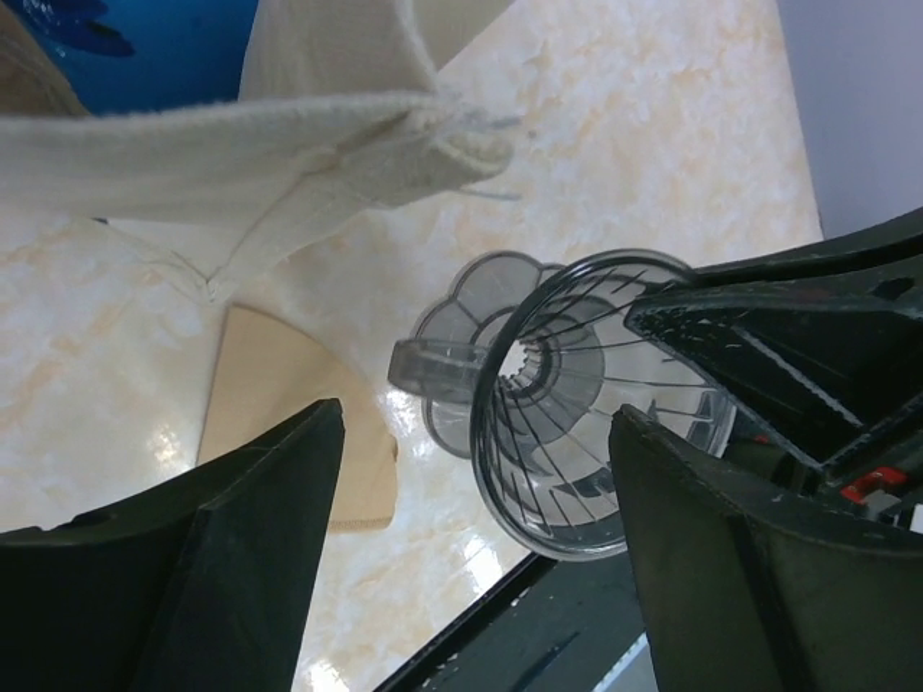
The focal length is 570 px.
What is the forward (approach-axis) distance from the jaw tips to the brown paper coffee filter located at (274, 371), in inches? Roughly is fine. roughly 4 in
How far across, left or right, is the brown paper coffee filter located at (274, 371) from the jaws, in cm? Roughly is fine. left: 10 cm
